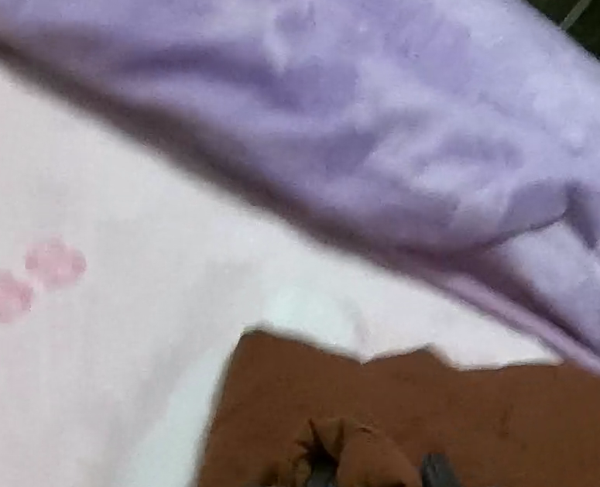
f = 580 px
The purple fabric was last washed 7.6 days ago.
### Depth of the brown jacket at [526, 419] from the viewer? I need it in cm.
23.4

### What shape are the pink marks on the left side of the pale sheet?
They are roundish blobs.

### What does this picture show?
It shows a brown piece of cloth and a soft purple fabric lying on a pale patterned sheet.

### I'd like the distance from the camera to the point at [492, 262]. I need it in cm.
33.1

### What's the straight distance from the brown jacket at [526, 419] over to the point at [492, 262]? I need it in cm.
11.8

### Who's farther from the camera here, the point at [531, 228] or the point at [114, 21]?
point at [531, 228]

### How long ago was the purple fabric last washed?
It was last washed 7.6 days ago.

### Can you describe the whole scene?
A fluffy purple fabric stretches diagonally across the top of the view, over a pale sheet with pink and whitish markings. A brown cloth item lies at the bottom, bunched up near the lower edge, with small dark parts showing there. The picture is somewhat blurry.

